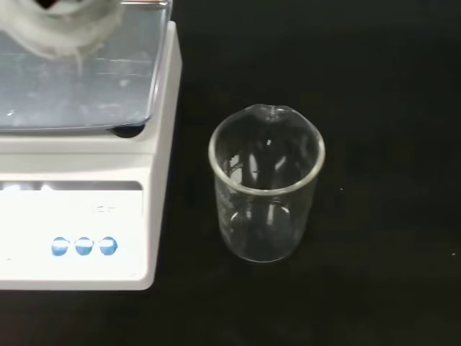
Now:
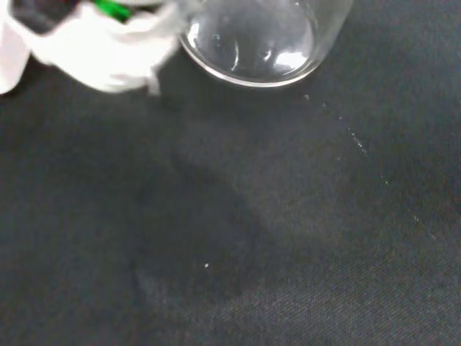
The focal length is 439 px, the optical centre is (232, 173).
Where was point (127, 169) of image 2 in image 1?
[209, 319]
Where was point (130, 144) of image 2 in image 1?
[209, 305]
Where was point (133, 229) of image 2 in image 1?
out of view
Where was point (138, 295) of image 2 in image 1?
out of view
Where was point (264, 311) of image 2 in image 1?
out of view
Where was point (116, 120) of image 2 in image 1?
[201, 293]
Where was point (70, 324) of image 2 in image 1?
out of view
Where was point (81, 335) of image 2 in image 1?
out of view
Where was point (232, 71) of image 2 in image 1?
[254, 256]
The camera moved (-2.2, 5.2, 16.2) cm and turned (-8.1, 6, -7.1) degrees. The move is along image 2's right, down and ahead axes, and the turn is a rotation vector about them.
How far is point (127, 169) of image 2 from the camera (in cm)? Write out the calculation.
Match in image 1: (209, 319)
Lens distortion: small
With the camera's turn undone = (209, 319) rotated by (8.1, -6, 7.1) degrees = (150, 248)
Disparity in y = 248 - 169 = 79 px
Pixels from centre = 248 - 173 = 75 px
Depth = (focal length · move down - pixels from centre · move ahead) / disparity = (439 · 5.2 - 75 · 16.2) / 79 = (2282.8 - 1215) / 79 = 1067.8 / 79 = 13.5 cm
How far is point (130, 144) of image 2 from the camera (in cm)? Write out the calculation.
Match in image 1: (209, 305)
Lens distortion: small
With the camera's turn undone = (209, 305) rotated by (8.1, -6, 7.1) degrees = (152, 234)
Disparity in y = 234 - 144 = 90 px
Pixels from centre = 234 - 173 = 61 px
Depth = (focal length · move down - pixels from centre · move ahead) / disparity = (439 · 5.2 - 61 · 16.2) / 90 = (2282.8 - 988.2) / 90 = 1294.6 / 90 = 14.4 cm
